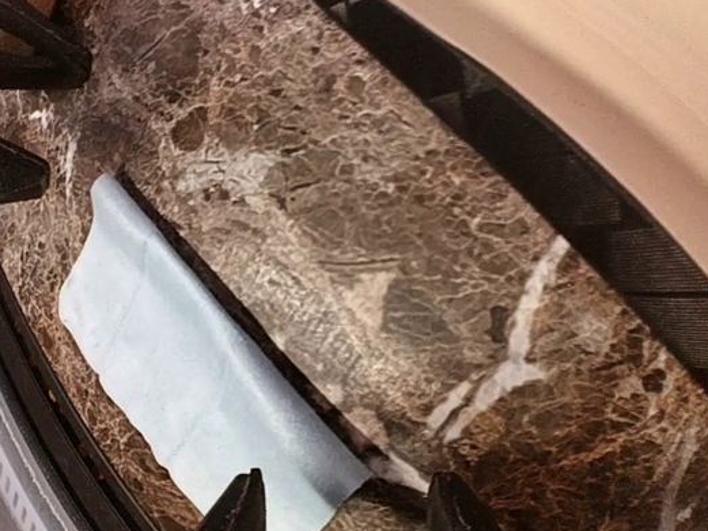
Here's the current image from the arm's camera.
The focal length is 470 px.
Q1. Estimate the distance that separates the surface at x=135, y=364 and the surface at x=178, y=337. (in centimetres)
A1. 2.6 centimetres

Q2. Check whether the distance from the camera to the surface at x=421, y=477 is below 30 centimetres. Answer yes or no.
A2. yes

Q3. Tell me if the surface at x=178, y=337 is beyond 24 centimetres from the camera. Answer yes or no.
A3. no

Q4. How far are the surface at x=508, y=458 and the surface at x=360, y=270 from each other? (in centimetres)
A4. 6.0 centimetres

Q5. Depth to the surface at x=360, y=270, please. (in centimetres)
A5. 11.9 centimetres

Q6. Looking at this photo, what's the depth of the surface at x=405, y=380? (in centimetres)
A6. 11.3 centimetres

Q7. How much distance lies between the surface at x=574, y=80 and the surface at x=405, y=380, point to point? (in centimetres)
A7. 8.2 centimetres

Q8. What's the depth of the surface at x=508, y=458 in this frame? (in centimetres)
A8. 10.1 centimetres

